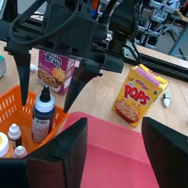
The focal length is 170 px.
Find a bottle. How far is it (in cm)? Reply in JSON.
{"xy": [43, 113], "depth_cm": 24.7}
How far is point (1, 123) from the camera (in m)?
0.30
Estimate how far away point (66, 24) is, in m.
0.16
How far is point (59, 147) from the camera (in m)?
0.07
